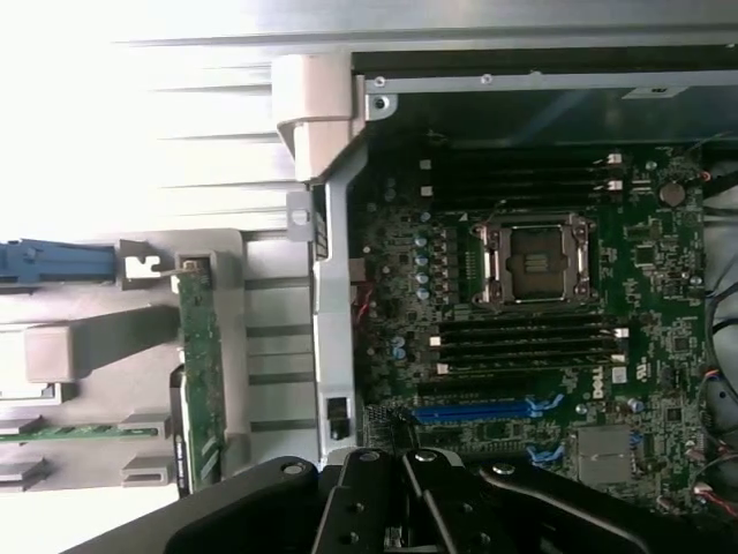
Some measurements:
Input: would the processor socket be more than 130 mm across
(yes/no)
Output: No.
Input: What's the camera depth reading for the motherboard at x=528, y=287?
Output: 362 mm.
